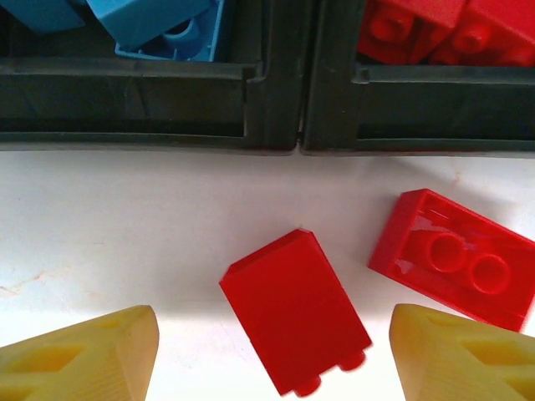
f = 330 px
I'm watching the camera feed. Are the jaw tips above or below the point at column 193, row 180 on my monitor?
below

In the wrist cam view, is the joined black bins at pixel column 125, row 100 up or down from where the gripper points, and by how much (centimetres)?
5.7 cm up

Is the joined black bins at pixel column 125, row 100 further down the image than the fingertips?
no

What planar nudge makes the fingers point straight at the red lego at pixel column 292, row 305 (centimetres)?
0.6 cm right, 0.3 cm up

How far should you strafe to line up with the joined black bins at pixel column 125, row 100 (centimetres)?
4.1 cm left

